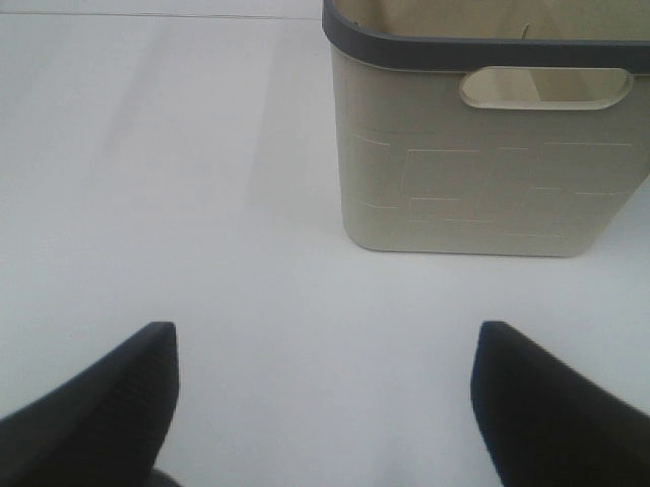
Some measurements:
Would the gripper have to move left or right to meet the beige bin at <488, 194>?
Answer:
right
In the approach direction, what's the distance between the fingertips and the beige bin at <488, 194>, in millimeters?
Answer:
244
